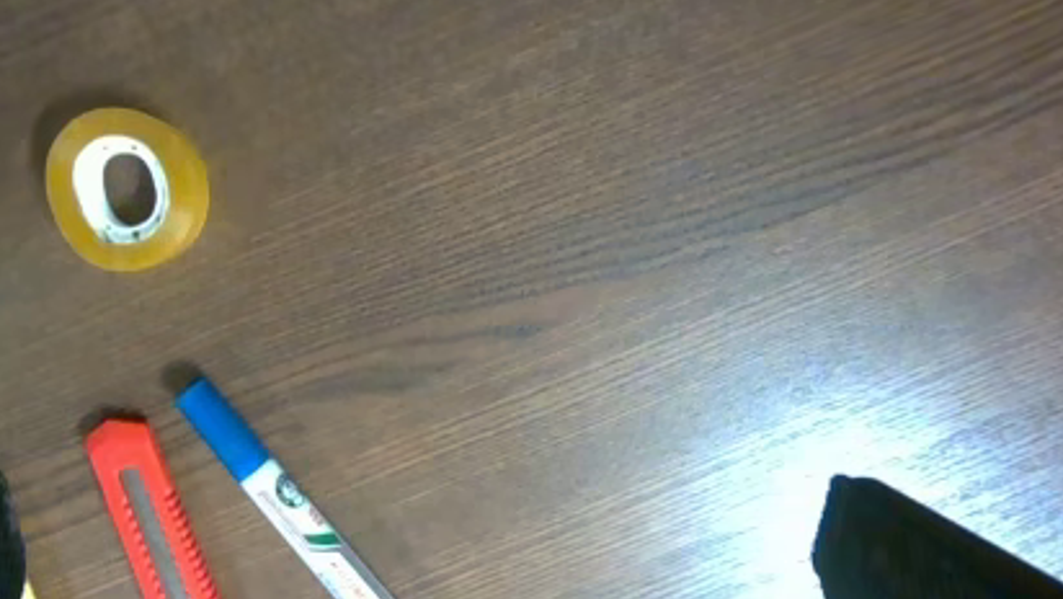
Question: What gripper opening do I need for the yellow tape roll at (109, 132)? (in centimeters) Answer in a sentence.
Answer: The span of the yellow tape roll at (109, 132) from edge to edge is 5.5cm.

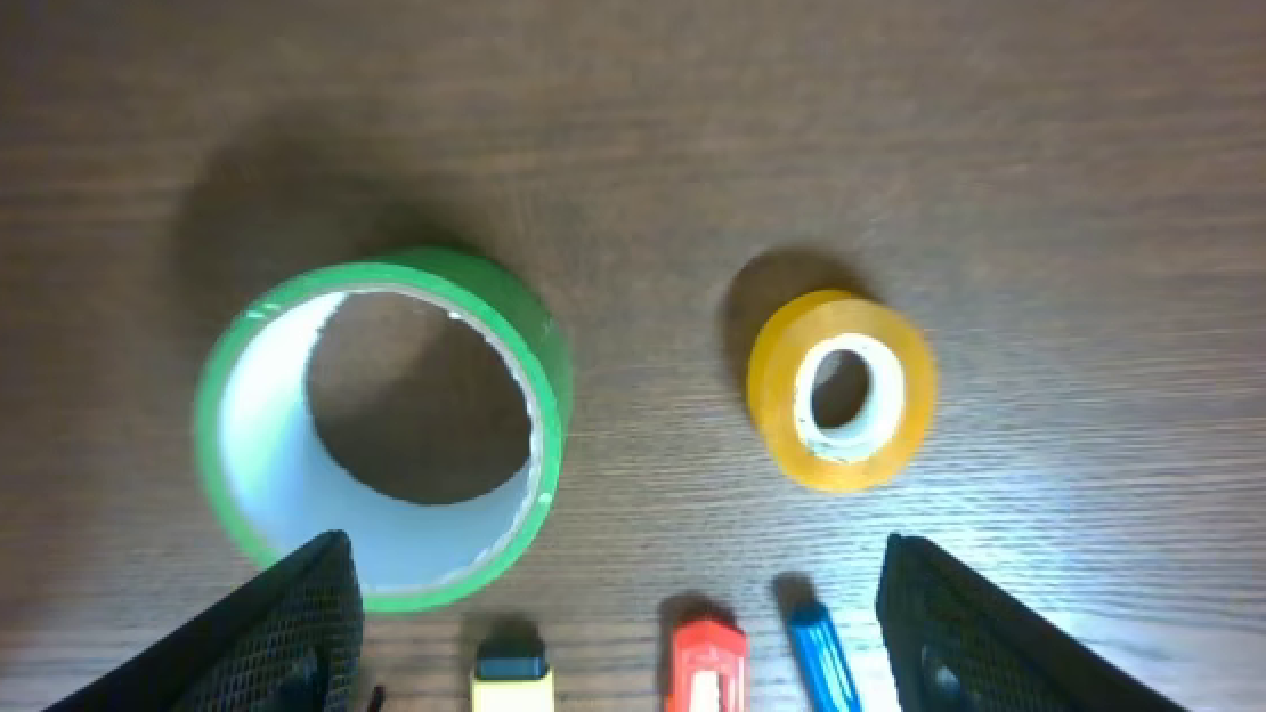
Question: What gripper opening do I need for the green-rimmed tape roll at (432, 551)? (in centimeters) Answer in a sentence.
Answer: The span of the green-rimmed tape roll at (432, 551) from edge to edge is 8.9cm.

